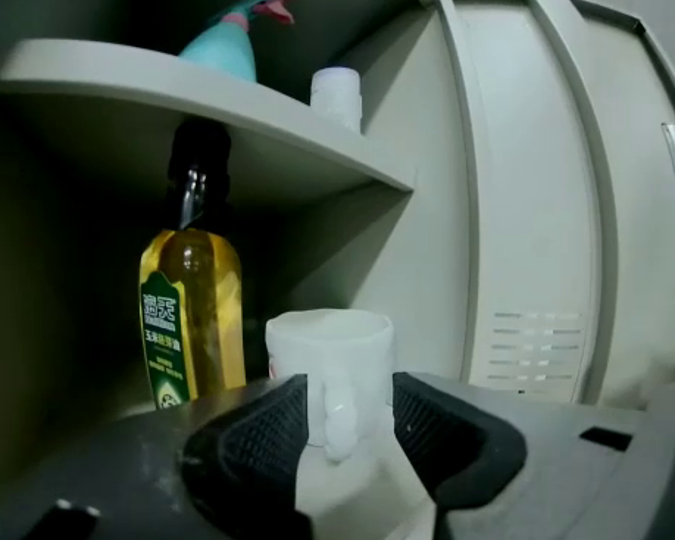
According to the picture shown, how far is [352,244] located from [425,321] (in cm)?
10.8

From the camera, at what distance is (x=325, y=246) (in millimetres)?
263

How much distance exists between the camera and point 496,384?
12.3cm

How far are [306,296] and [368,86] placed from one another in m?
0.28

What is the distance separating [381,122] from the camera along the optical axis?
7.93 inches

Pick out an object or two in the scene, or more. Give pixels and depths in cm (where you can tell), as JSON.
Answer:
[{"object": "white container", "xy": [336, 97], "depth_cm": 14.8}, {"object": "shelf", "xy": [174, 86]}, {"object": "mug", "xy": [330, 349]}, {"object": "teal spray bottle", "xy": [231, 38]}, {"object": "oil bottle", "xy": [188, 312], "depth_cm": 9.4}]

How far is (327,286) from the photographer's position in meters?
0.26

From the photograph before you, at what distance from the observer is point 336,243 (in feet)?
0.82

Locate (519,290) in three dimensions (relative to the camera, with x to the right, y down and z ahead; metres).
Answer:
(0.120, 0.014, 0.120)

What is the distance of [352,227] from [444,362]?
156 millimetres

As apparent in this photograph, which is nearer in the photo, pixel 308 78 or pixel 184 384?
pixel 184 384

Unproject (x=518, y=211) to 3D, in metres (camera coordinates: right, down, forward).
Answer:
(0.121, -0.040, 0.120)

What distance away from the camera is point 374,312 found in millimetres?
208

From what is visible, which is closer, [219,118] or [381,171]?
[219,118]

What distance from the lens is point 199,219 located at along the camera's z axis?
104mm

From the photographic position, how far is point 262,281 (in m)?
0.40

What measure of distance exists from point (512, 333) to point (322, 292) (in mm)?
199

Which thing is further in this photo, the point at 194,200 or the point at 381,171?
the point at 381,171
